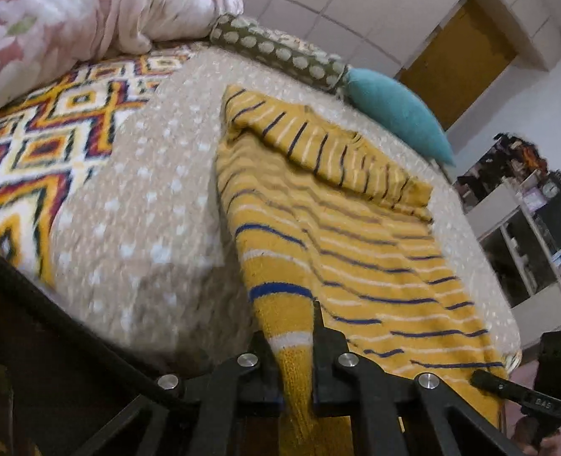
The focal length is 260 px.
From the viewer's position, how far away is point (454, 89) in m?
2.379

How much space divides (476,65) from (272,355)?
3771 millimetres

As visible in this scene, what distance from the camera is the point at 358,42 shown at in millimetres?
1706

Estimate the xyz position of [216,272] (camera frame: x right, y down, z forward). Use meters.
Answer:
(-0.053, 0.036, 0.207)

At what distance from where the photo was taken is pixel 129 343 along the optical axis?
0.512ft

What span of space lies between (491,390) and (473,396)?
26 millimetres

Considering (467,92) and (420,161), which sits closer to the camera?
(420,161)

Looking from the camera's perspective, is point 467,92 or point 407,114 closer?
point 407,114

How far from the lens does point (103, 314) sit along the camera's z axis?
0.152m

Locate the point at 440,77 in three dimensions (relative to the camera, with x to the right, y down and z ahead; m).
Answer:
(1.898, -1.886, 2.308)

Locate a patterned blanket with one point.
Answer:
(32, 154)

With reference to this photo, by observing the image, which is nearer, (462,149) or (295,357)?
(295,357)

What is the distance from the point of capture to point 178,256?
0.644 ft

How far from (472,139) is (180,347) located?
3551mm

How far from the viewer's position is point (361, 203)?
35.3 cm

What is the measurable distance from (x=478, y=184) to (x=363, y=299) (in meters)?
2.588

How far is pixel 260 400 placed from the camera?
6.7 cm

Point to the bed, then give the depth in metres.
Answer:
(140,221), 0.194 metres

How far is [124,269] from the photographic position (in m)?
0.169
